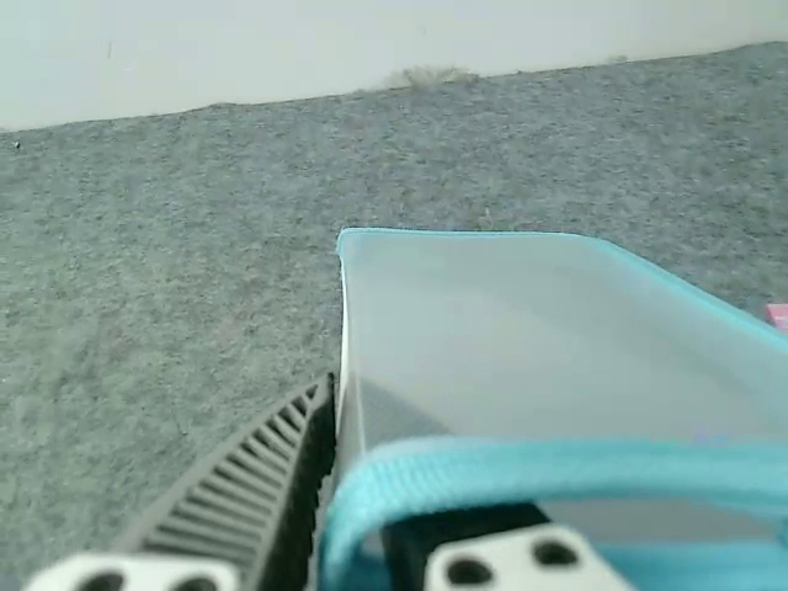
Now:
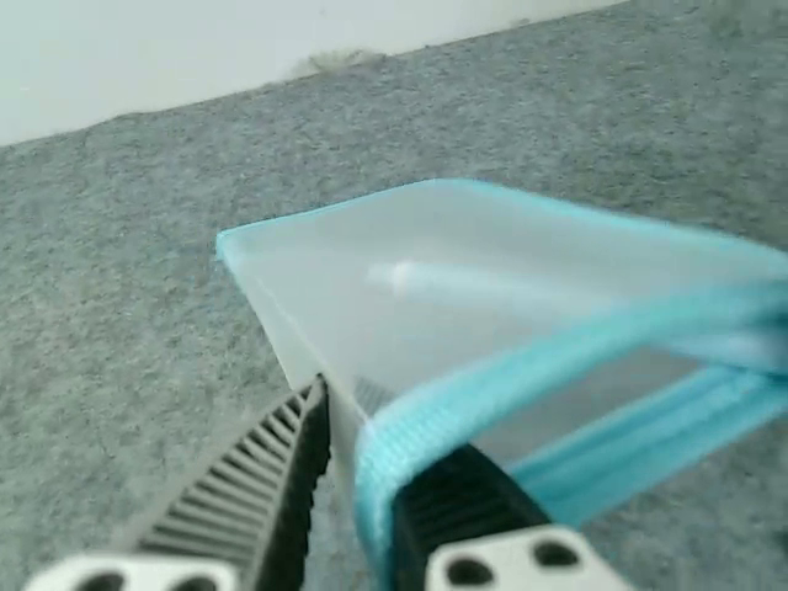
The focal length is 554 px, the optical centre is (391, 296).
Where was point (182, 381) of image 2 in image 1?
[257, 370]
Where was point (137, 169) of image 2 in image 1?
[228, 158]
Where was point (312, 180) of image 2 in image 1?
[396, 190]
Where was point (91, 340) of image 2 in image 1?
[173, 318]
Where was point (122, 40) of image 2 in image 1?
[229, 32]
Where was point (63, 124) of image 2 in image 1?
[161, 106]
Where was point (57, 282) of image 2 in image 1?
[144, 257]
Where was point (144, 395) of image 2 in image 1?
[219, 379]
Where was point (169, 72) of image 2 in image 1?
[268, 68]
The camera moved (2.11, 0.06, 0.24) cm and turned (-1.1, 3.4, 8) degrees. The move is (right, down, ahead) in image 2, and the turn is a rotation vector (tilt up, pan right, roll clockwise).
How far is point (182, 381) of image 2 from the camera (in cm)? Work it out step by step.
In image 1: (257, 370)
Lens distortion: small
Without the rotation = (257, 370) rotated by (1.1, -3.4, -8) degrees = (233, 381)
Parallax in x = 233 - 182 = 51 px
Pixels from centre = 233 - 391 = -158 px
Depth = (focal length * move right - pixels from centre * move ahead) / parallax = (554 * 2.11 - (-158) * 0.24) / 51 = (1168.94 - (-37.92)) / 51 = 1206.86 / 51 = 23.7 cm
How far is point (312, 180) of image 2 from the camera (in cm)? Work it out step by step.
In image 1: (396, 190)
Lens distortion: small
Without the rotation = (396, 190) rotated by (1.1, -3.4, -8) degrees = (348, 181)
Parallax in x = 348 - 312 = 36 px
Pixels from centre = 348 - 391 = -43 px
Depth = (focal length * move right - pixels from centre * move ahead) / parallax = (554 * 2.11 - (-43) * 0.24) / 36 = (1168.94 - (-10.32)) / 36 = 1179.26 / 36 = 32.8 cm
